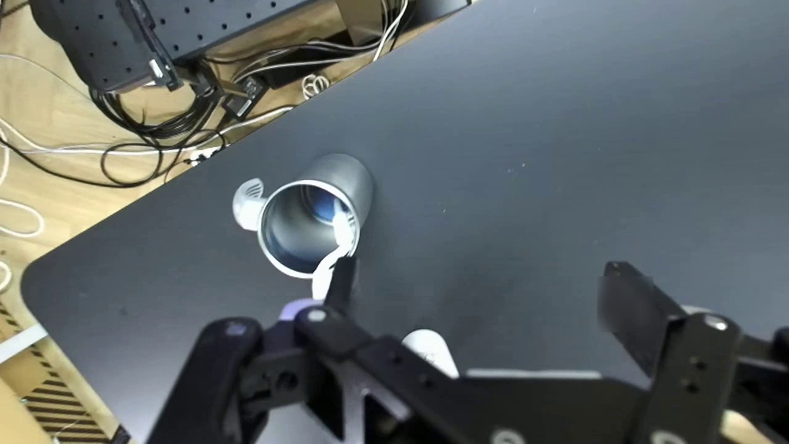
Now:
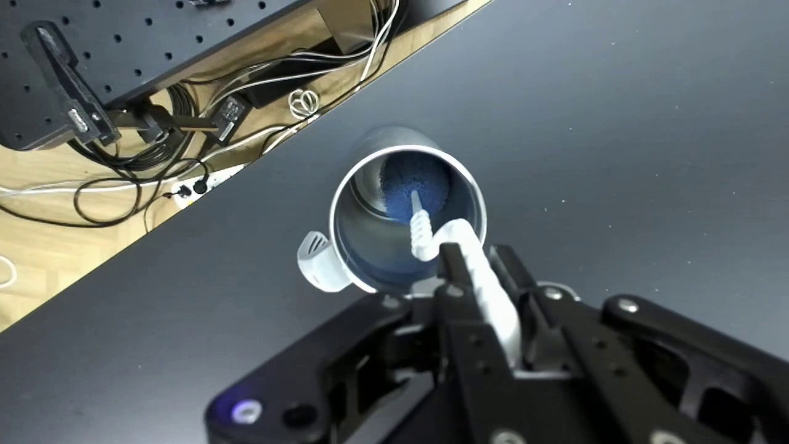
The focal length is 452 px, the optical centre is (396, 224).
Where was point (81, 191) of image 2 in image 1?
[107, 153]
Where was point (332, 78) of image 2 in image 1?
[343, 66]
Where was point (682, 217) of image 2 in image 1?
[615, 185]
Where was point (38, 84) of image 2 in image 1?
[125, 40]
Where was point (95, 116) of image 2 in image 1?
[167, 67]
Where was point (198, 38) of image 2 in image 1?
[248, 15]
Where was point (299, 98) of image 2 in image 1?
[312, 83]
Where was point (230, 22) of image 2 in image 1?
[273, 4]
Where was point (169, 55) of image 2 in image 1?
[224, 26]
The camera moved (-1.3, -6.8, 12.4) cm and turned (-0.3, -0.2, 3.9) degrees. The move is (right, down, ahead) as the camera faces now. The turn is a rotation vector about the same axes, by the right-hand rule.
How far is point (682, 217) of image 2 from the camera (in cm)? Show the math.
Same point in image 1: (615, 185)
Lens distortion: small
Without the rotation = (615, 185) rotated by (0.3, 0.2, -3.9) degrees = (614, 168)
Parallax in x = 614 - 682 = -68 px
Pixels from centre = 614 - 396 = 218 px
Depth = (focal length * move right - pixels from centre * move ahead) / parallax = (452 * (-1.3) - 218 * 12.4) / (-68) = (-587.6 - 2703.2) / (-68) = -3290.8 / (-68) = 48.4 cm
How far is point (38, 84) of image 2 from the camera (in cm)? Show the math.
Same point in image 1: (125, 40)
Lens distortion: small
Without the rotation = (125, 40) rotated by (0.3, 0.2, -3.9) degrees = (115, 56)
Parallax in x = 115 - 38 = 77 px
Pixels from centre = 115 - 396 = -281 px
Depth = (focal length * move right - pixels from centre * move ahead) / parallax = (452 * (-1.3) - (-281) * 12.4) / 77 = (-587.6 - (-3484.4)) / 77 = 2896.8 / 77 = 37.6 cm
